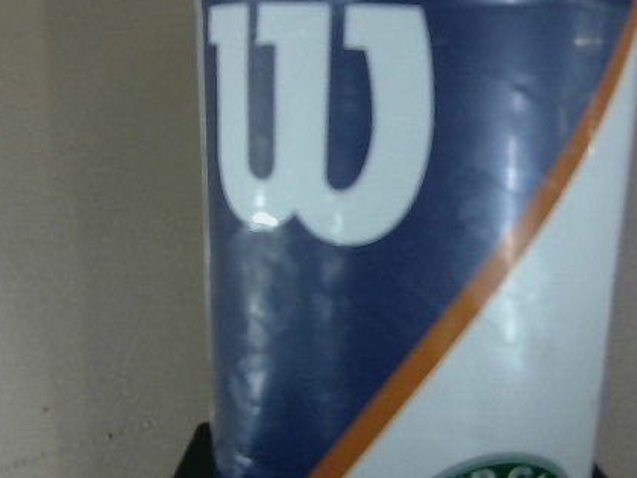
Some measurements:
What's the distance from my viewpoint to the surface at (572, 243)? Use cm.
10.8cm
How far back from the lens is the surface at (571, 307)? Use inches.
4.4in
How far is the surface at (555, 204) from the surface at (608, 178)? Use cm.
1.1cm
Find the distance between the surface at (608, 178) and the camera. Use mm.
109mm
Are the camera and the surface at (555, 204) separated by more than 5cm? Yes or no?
yes
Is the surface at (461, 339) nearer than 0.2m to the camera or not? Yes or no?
yes
